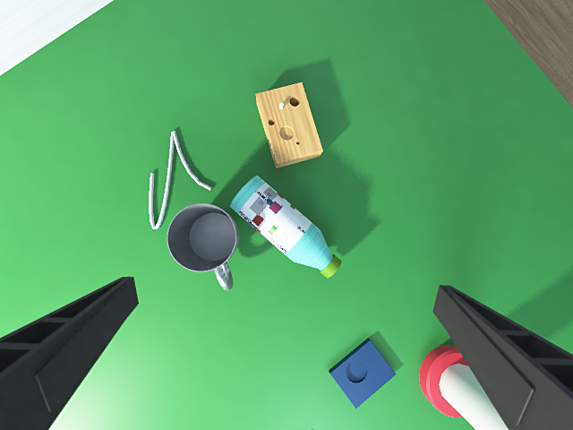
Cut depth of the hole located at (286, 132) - 0.4cm
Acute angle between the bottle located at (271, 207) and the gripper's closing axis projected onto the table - 39°
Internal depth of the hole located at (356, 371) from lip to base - 0.4cm
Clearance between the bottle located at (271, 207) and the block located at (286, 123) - 2.9cm
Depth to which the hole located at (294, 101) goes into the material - 2.3cm
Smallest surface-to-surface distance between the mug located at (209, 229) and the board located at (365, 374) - 18.2cm
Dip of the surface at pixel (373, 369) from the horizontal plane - 0°
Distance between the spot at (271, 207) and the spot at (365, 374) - 26.7cm
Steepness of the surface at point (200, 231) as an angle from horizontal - 0°
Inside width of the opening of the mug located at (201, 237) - 7.5cm
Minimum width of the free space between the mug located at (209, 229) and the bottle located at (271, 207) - 0.9cm
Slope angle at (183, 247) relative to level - 85°
